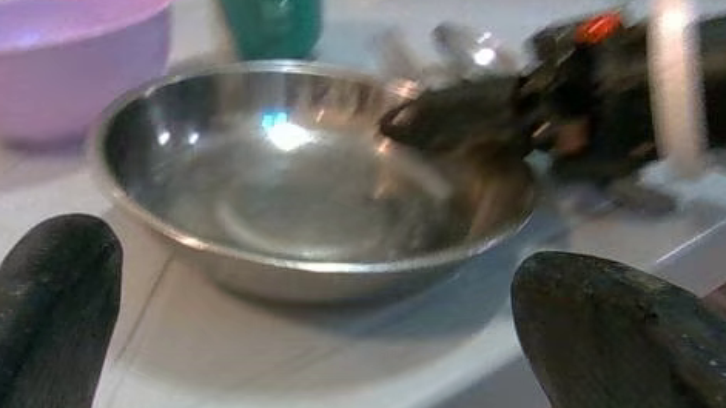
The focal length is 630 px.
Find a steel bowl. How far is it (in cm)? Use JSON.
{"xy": [259, 165], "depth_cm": 28.7}
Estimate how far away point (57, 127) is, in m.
0.310
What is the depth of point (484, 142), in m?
0.244
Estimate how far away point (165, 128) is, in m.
0.280
